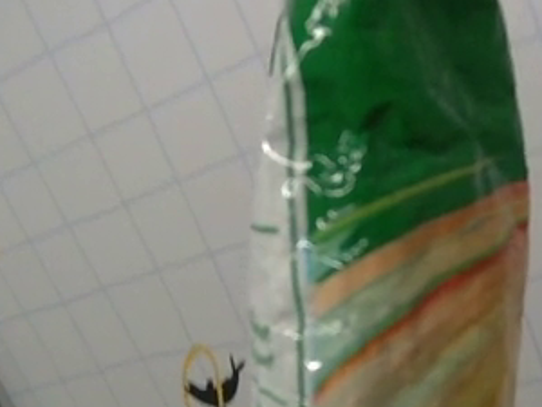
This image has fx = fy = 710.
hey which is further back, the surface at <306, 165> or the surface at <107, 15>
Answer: the surface at <107, 15>
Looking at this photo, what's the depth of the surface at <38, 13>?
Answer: 26.7 in
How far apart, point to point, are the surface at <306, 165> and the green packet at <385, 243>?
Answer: 0.4 in
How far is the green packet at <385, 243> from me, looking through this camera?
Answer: 2.4 in
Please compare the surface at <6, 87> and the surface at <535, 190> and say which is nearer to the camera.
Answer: the surface at <535, 190>
